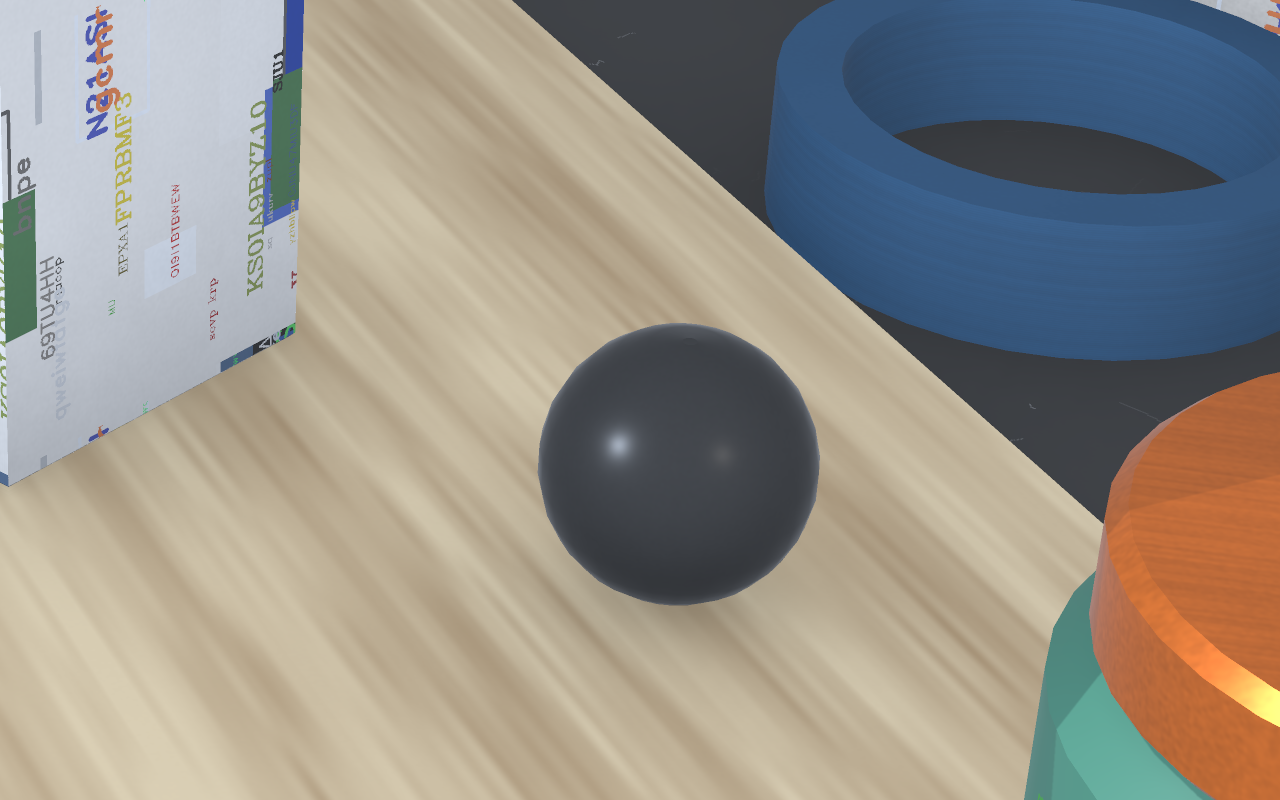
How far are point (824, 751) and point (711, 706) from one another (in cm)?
1.6

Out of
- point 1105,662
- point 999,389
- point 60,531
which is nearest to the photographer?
point 1105,662

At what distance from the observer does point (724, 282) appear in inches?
21.67

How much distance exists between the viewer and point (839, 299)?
1.799 feet

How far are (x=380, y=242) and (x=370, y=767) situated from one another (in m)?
0.138

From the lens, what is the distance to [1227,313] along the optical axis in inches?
22.09

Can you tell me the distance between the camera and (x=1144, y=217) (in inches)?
21.64

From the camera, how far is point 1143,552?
0.331 meters

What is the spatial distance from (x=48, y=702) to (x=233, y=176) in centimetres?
9.2

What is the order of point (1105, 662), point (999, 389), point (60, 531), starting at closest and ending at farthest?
point (1105, 662)
point (60, 531)
point (999, 389)

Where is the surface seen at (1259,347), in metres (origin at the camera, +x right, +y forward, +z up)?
(0.099, 0.566, 0.008)

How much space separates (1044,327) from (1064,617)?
204mm

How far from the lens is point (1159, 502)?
339 millimetres

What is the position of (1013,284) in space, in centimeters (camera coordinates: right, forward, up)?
(5.9, 55.3, 1.8)

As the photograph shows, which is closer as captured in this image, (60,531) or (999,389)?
(60,531)

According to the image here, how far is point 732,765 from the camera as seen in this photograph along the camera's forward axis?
0.440m

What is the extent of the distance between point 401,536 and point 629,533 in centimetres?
4.3

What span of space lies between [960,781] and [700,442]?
0.054m

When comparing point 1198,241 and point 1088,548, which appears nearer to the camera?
point 1088,548

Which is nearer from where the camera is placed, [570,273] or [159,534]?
[159,534]

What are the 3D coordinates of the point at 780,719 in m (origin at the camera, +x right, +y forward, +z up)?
(0.018, 0.450, -0.041)

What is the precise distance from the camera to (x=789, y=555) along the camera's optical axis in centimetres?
48.3

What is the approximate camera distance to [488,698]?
0.449m
